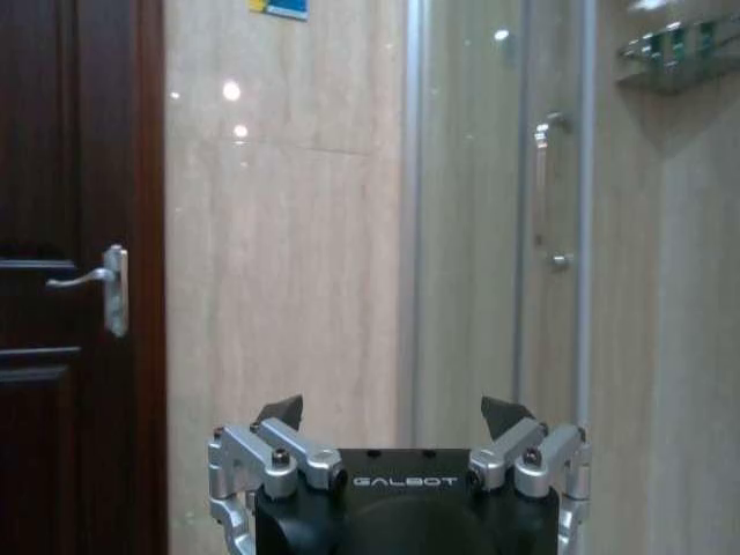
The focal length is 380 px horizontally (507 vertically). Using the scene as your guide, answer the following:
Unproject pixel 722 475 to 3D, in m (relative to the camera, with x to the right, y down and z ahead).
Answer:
(0.918, 0.373, 0.984)

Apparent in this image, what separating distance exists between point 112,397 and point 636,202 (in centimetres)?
137.5

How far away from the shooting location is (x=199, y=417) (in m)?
0.759

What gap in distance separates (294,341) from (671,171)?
1112 mm

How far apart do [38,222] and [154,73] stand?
33.6cm

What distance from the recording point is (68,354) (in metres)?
0.788

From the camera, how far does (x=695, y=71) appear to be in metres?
0.972

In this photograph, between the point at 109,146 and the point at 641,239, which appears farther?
the point at 641,239

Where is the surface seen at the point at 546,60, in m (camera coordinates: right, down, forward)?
(0.240, -0.234, 0.516)

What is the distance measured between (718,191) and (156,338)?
1.365 m

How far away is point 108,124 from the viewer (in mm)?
779

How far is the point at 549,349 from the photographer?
0.502 metres

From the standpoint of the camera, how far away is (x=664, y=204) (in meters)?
1.081

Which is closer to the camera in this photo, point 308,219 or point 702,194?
point 308,219

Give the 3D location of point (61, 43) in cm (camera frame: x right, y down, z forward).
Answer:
(-62.6, -36.7, 75.4)

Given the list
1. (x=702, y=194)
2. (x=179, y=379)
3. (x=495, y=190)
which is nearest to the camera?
(x=495, y=190)

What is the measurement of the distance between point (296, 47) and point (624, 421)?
1138mm

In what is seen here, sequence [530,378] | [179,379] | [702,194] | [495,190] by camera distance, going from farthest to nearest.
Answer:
[702,194] → [179,379] → [495,190] → [530,378]

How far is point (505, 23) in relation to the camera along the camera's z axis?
1.983 ft

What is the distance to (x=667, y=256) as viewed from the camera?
108.1 cm

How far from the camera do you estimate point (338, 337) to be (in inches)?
32.51

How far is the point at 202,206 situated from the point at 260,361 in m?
0.262

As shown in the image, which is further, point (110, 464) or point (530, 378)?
point (110, 464)
